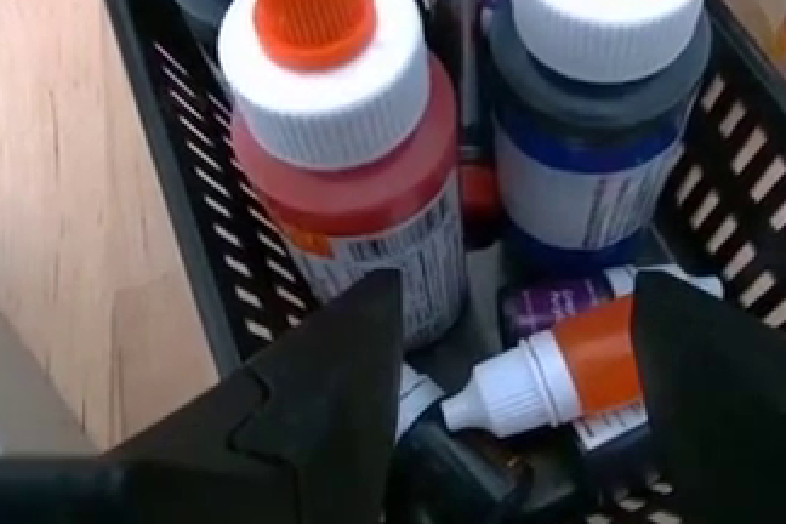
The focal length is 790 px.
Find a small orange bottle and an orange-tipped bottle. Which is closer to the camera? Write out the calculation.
Small orange bottle: at (566, 377), depth ≈ 14.5 cm
Orange-tipped bottle: at (343, 95), depth ≈ 9.7 cm
Comparison: 9.7 < 14.5
Answer: orange-tipped bottle
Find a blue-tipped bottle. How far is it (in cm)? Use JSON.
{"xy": [602, 44], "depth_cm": 10.4}
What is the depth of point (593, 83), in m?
0.11
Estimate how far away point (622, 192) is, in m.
0.14
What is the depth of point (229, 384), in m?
0.07
